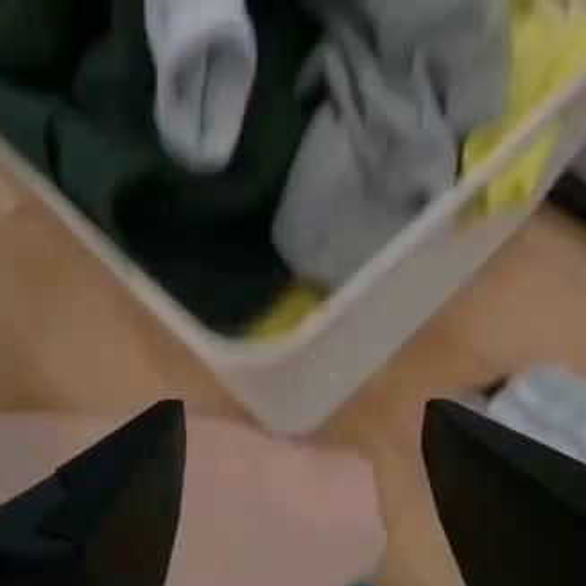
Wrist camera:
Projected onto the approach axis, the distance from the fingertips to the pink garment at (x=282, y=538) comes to 20.1 centimetres.
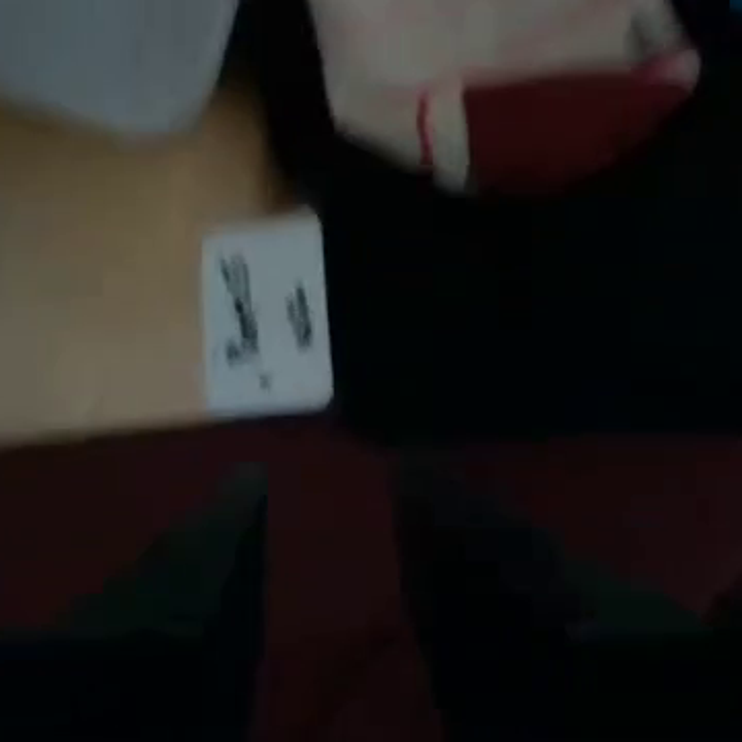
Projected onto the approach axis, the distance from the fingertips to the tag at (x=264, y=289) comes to 7.9 centimetres.
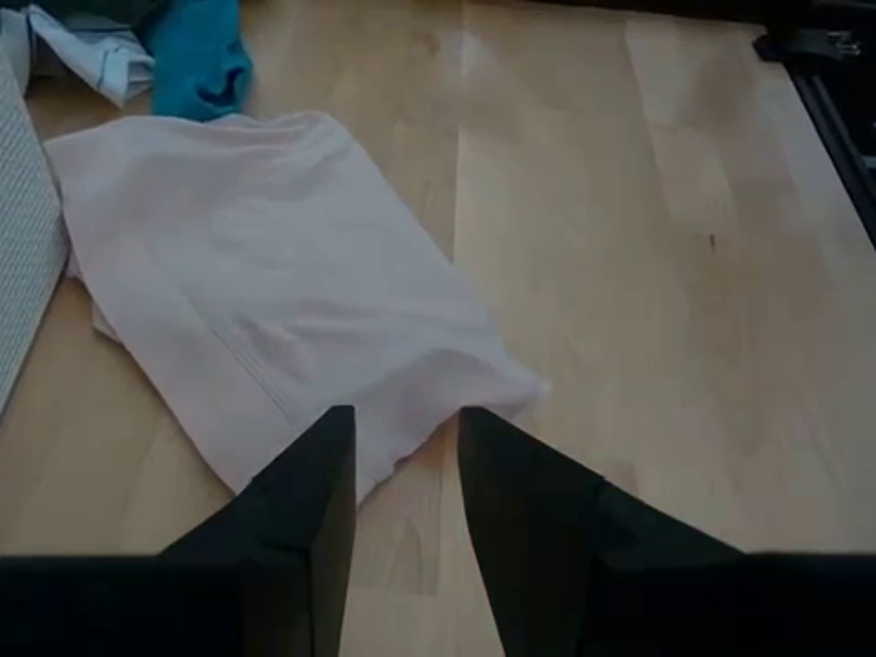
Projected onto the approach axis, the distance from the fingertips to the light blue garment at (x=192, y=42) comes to 35.7 centimetres.
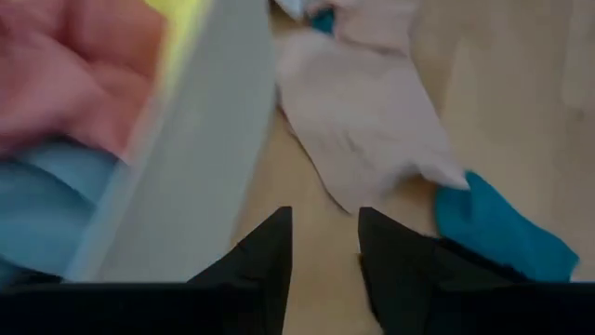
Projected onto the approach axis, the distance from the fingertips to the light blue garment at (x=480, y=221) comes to 17.9 centimetres.
